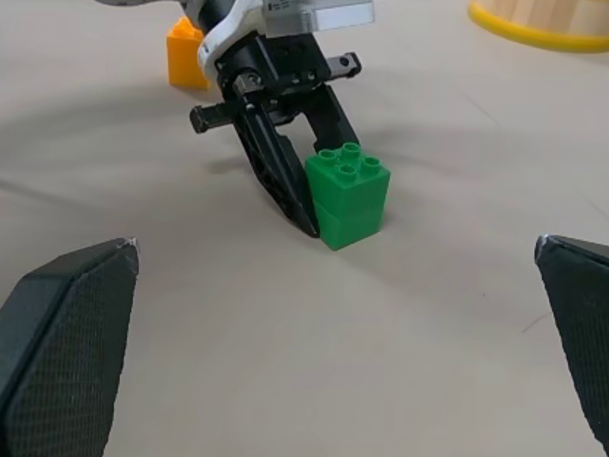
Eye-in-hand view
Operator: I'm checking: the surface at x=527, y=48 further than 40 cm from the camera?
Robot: yes
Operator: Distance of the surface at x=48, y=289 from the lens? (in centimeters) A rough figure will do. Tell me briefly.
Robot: Maybe 7 cm.
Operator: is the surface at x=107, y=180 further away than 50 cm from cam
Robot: no
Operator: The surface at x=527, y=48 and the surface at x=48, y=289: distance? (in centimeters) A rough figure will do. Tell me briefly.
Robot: 55 cm or so.
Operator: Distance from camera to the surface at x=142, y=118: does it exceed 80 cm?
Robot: no
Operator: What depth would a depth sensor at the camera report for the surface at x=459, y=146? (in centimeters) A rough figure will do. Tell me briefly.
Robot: About 37 cm from the camera.
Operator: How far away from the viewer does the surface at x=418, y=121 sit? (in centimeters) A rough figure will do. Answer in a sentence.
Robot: The surface at x=418, y=121 sits about 39 cm away.
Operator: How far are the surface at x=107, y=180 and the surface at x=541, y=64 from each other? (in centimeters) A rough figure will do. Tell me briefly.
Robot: Somewhere around 39 cm.
